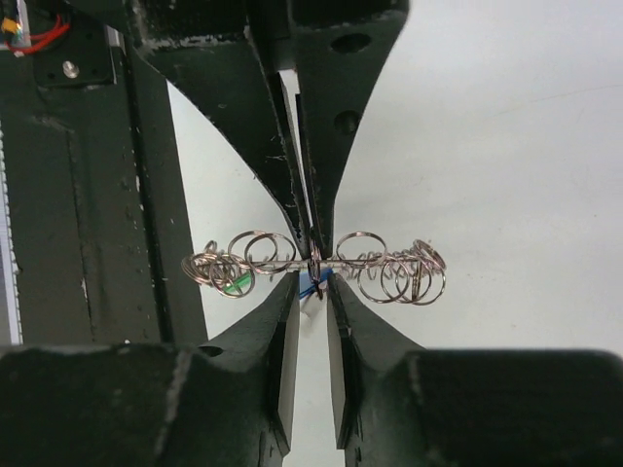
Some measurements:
Query: From where this photo was taken, how far away is the spot at pixel <469, 22> (cm)? Tell me briefly.
Result: Looks like 46 cm.
Query: Estimate depth: the spot at pixel <120, 218>. (in cm) Tell me briefly.
Result: Around 37 cm.
Query: Depth ordering question: the spot at pixel <505, 222> in front of the spot at pixel <164, 16> relative to the camera? Return a boolean.
Result: false
Query: How far from the camera would you say the spot at pixel <274, 148> is (cm)? Tell me briefly.
Result: 11 cm, roughly.
Query: What distance separates the spot at pixel <385, 242> from the camera (cm)? Answer in a sentence.
Result: I'd say 41 cm.
Query: need distance the spot at pixel <469, 22> to the spot at pixel <120, 218>
(in cm) Tell me briefly.
Result: roughly 46 cm
Query: What's the z-distance of the spot at pixel <346, 212> from the camera (cm)? Tell me briefly.
Result: 41 cm from the camera.
Query: what's the real distance the spot at pixel <274, 148> to the spot at pixel <385, 242>
(in cm) Tell me briefly.
Result: 31 cm or so.
